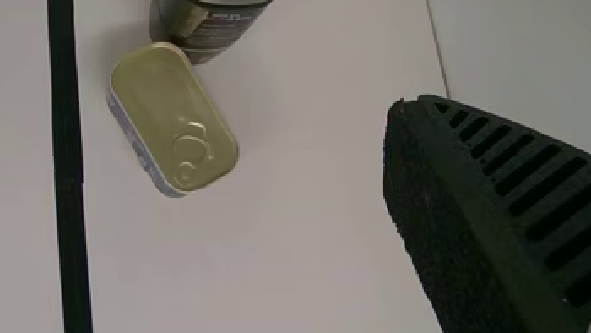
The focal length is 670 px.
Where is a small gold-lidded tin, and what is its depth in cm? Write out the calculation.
Position in the image: (181, 141)
Edge pixels: (130, 55), (206, 182)
Size in pixels = √((206 − 130)² + (182 − 55)²) = 148 px
Actual size ≈ 9.8 cm
Depth = focal length × actual size / size in pixels = 670 × 9.8 / 148 = 44.4 cm
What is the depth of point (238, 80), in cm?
51.1
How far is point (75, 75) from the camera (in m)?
0.481
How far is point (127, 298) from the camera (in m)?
0.440
